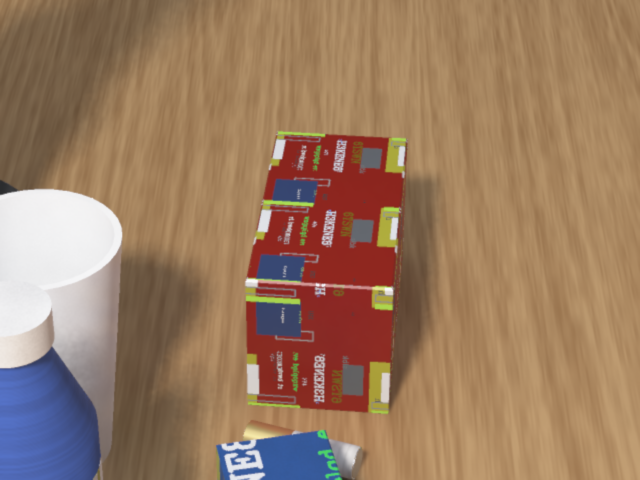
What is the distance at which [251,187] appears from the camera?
948 millimetres

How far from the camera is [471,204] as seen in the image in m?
0.937

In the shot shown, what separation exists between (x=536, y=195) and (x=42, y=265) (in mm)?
295

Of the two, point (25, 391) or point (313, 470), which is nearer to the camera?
point (25, 391)

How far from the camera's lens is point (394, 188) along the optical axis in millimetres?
823

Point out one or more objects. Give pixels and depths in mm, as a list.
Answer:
- box (327, 273): 769 mm

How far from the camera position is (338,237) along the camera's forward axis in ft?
2.594

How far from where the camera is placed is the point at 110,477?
76.6 cm

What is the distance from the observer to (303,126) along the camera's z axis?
998mm

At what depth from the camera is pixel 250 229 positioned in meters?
0.916

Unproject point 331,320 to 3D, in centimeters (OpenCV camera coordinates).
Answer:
(0.5, 3.4, 77.3)

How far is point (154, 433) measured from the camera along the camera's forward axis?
0.789m

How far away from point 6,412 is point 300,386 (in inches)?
8.84

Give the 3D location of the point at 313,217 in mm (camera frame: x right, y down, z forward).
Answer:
(-3, -10, 803)

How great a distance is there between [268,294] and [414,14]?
0.382m

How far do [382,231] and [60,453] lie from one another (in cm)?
23.7

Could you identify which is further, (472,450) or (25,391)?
(472,450)

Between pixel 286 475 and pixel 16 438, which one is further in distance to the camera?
pixel 286 475
